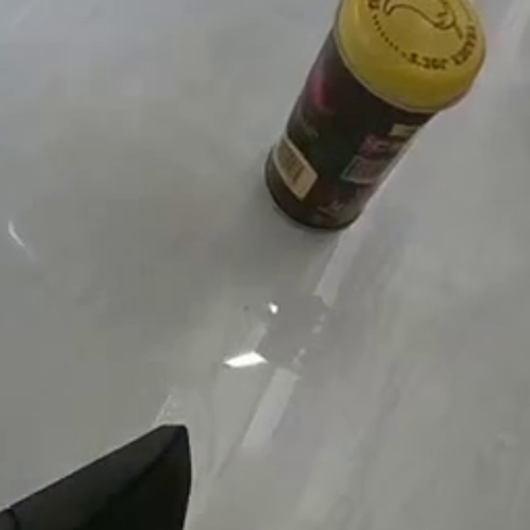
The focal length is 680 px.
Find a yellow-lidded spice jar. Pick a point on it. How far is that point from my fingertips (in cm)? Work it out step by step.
Where the fingertips would meet: pixel (405, 461), depth ≈ 11.0 cm
Yellow-lidded spice jar: pixel (395, 67), depth ≈ 20.0 cm
Ahead = object depth - fingertip depth = 20.0 - 11.0 = 9.0 cm
Right of the fingertips ≈ 0.6 cm
Down from the fingertips ≈ -10.1 cm
Straight-line distance = √(ahead² + right² + down²) = √(9.0² + 0.6² + (-10.1)²) = 13.5 cm
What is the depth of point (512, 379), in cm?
31.5
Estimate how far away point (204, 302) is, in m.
0.273
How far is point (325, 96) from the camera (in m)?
0.224
